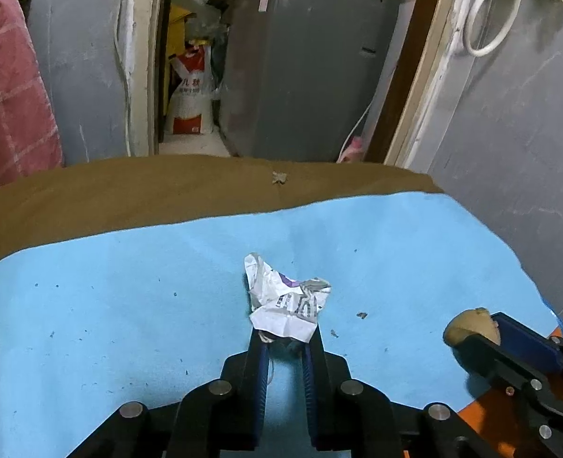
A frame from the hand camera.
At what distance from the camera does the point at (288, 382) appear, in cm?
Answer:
11 cm
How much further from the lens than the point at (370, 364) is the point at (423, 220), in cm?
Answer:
6 cm
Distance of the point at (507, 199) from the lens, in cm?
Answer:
58 cm
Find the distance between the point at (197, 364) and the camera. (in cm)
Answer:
11 cm
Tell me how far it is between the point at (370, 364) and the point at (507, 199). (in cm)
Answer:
73 cm
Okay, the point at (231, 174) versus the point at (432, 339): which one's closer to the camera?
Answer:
the point at (432, 339)
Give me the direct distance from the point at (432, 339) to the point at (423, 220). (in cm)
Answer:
9 cm
